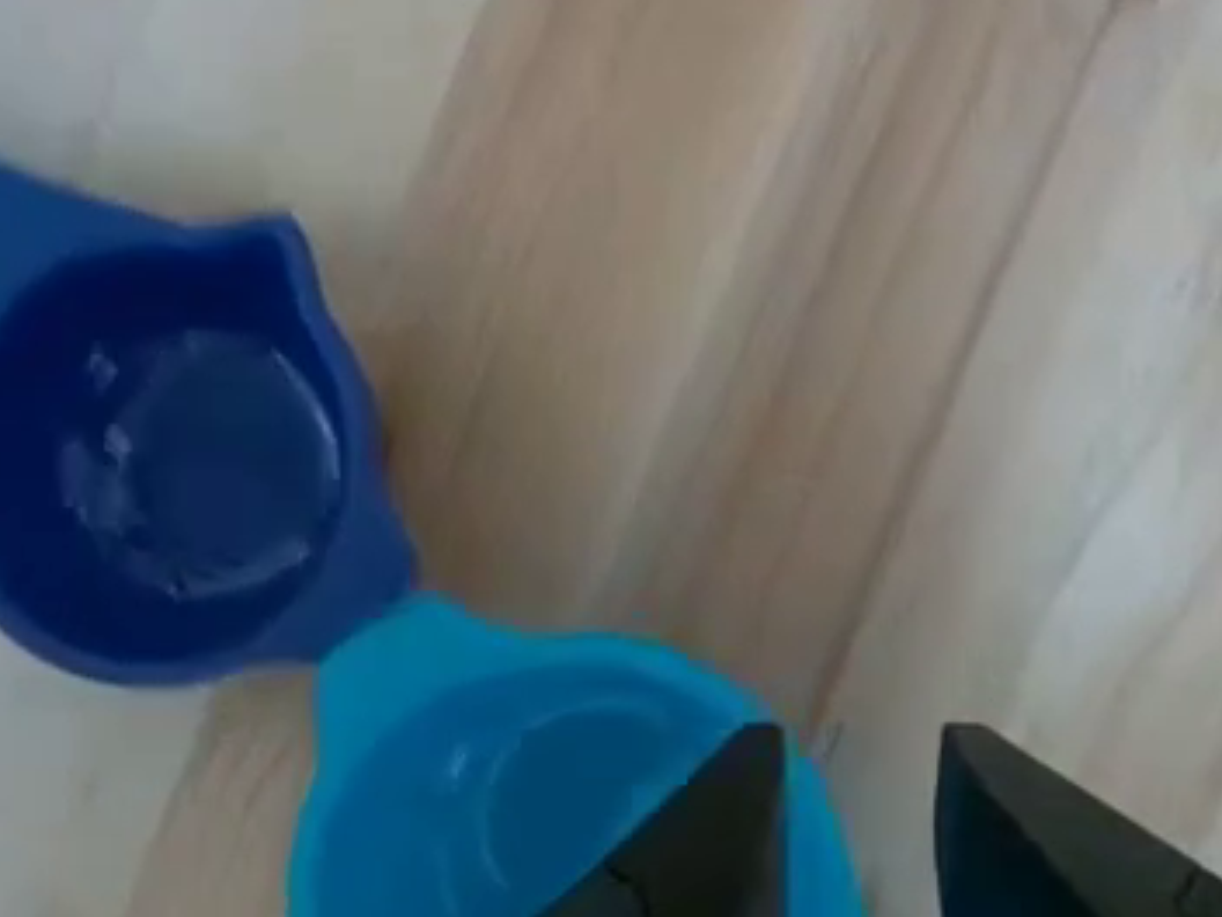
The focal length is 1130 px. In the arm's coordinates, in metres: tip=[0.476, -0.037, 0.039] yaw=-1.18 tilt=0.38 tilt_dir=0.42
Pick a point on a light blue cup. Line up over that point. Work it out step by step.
Light blue cup: at (501, 818)
Spot straight below the gripper: (847, 735)
Gap right in the picture: about -0.042 m
Gap up in the picture: about -0.008 m
Picture right, in the arm's axes = (cos(yaw), sin(yaw)) = (cos(-1.18), sin(-1.18)) = (0.381, -0.925)
Picture up, in the arm's axes = (-sin(yaw), cos(yaw)) = (0.925, 0.381)
Move = gap right * picture right + gap up * picture up = -0.042 * (0.381, -0.925) + (-0.008) * (0.925, 0.381) = (-0.023, 0.036) m
New position = tip + move = (0.476, -0.037) + (-0.023, 0.036) = (0.453, -0.001) m
Length of the move = sqrt((-0.023)^2 + 0.036^2) = 0.043 m
Lined up to begin with (within 0.02 m)? 0.043 >= 0.02, so no
